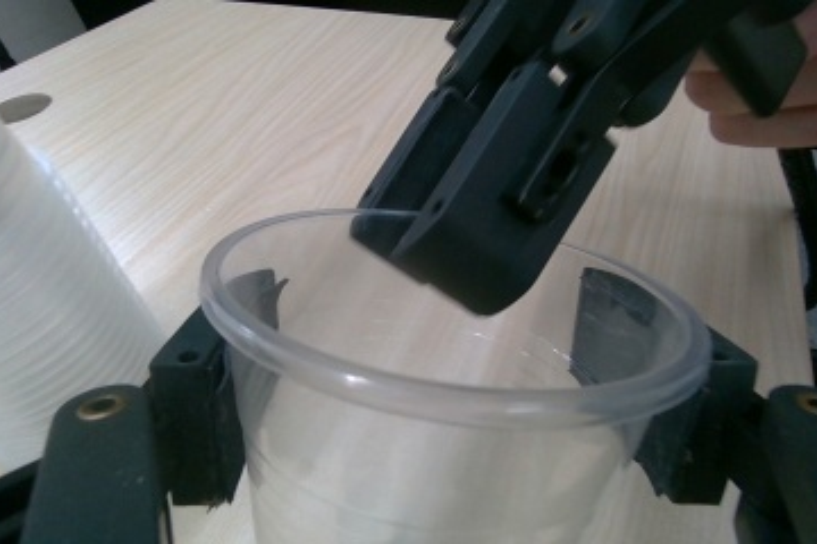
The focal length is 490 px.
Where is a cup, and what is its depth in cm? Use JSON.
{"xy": [443, 425], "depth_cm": 5.7}
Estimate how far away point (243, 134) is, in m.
0.327
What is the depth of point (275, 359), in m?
0.061
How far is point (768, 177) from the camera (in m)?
0.256
